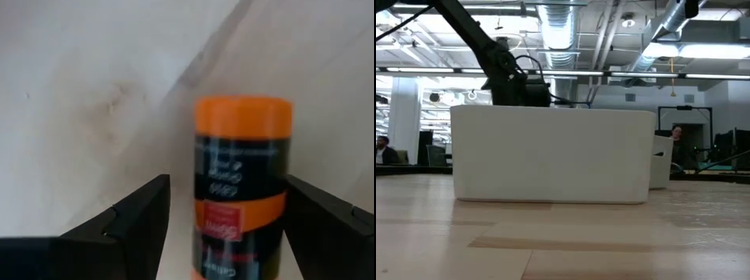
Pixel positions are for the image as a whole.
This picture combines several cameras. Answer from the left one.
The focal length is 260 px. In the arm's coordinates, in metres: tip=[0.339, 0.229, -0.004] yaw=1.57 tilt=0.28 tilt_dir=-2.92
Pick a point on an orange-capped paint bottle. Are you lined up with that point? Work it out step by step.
Orange-capped paint bottle: pixel (242, 187)
Spot straight below the gripper: (227, 187)
Offset right in the image ≈ 0.003 m
Offset up in the image ≈ 0.008 m
Image right, in the arm's axes = (cos(yaw), sin(yaw)) = (cos(1.57), sin(1.57)) = (0.001, 1.000)
Image up, in the arm's axes = (-sin(yaw), cos(yaw)) = (-1.000, 0.001)
Move = offset right * image right + offset up * image up = 0.003 * (0.001, 1.000) + 0.008 * (-1.000, 0.001) = (-0.008, 0.003) m
New position = tip + move = (0.339, 0.229) + (-0.008, 0.003) = (0.331, 0.232) m
Length of the move = sqrt((-0.008)^2 + 0.003^2) = 0.009 m
Lined up (within 0.02 m)? 0.009 < 0.02, so yes
